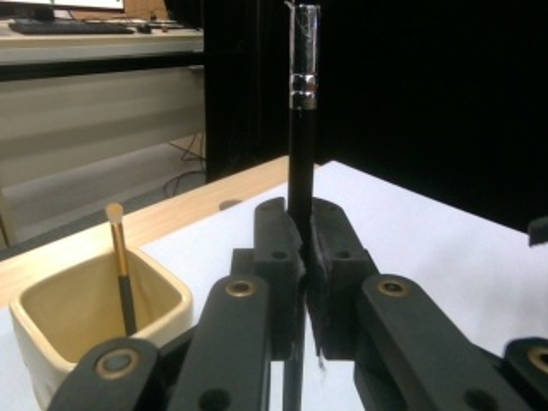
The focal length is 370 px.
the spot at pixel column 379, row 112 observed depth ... 119.5 centimetres
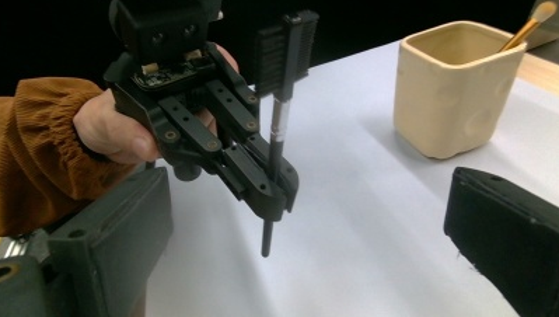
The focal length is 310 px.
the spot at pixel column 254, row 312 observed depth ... 23.9 centimetres
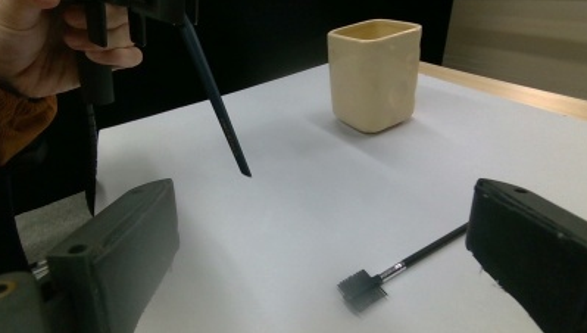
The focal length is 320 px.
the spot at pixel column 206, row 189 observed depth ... 33.5 centimetres
